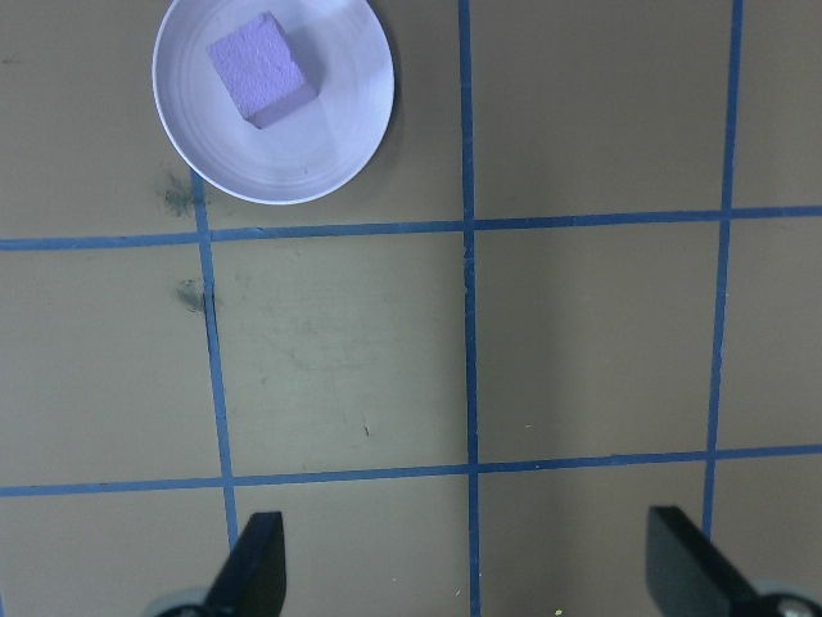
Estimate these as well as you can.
> How wide is the rough foam cube where the fingers would close on it?
My estimate is 5.7 cm.
> From where this photo was taken, how far away is the rough foam cube?
Maybe 44.9 cm.
